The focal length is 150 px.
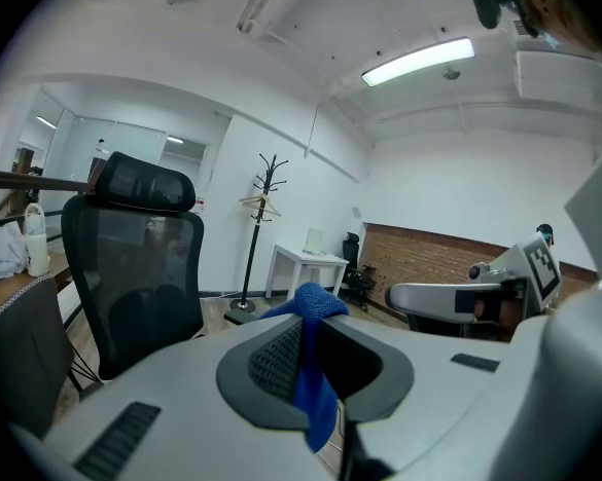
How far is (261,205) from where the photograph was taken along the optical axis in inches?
62.96

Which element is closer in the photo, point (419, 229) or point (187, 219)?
point (187, 219)

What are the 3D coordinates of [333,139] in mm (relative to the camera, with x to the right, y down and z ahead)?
(506, -1600, 2158)

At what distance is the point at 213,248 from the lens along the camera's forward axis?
5.272 feet

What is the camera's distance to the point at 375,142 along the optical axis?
2.687 metres

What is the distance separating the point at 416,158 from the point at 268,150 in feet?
7.848

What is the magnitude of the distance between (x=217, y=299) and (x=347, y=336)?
6.744ft

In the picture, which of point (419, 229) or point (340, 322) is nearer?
point (340, 322)

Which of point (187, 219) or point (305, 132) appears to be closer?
point (187, 219)

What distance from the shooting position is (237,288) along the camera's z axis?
184.2cm

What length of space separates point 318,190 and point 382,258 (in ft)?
5.298

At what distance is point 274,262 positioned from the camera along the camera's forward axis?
2.021m

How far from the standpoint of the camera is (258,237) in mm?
1875

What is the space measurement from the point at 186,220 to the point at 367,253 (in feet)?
9.233

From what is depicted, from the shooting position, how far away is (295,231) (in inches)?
84.86

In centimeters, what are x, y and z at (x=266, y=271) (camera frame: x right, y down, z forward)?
(-46.4, 41.6, 201.8)

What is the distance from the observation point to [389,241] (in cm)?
247.9
